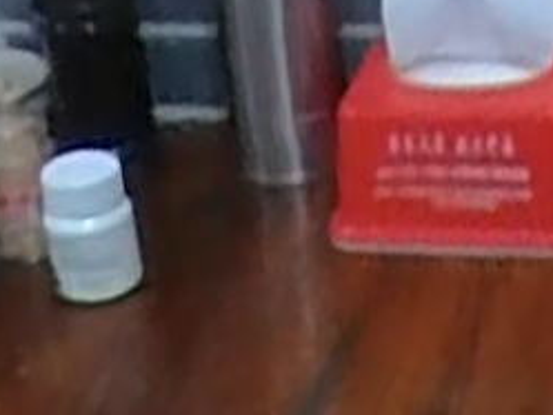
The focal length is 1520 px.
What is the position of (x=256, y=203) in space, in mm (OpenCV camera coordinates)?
(-11, -2, 815)

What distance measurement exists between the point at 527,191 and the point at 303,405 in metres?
0.174

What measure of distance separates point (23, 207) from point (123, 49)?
0.151 meters

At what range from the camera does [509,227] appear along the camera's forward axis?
29.27 inches

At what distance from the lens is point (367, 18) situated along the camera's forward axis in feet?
2.708

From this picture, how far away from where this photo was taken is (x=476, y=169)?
28.39 inches

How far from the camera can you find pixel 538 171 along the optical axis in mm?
721

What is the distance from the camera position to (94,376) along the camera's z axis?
26.97 inches

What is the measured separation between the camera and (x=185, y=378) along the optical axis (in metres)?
0.670

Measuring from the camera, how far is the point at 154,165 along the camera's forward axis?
87.5 centimetres

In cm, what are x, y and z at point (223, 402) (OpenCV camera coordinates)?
(-2.3, 8.3, 64.9)

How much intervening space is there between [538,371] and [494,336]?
0.131ft

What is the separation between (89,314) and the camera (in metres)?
0.739

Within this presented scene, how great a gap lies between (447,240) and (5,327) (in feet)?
0.721

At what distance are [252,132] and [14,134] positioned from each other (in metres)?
0.144

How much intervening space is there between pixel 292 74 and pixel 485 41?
10.4 cm

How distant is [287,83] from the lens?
0.802 metres

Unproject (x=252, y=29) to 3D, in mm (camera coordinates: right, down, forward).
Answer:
(-13, -93, 796)
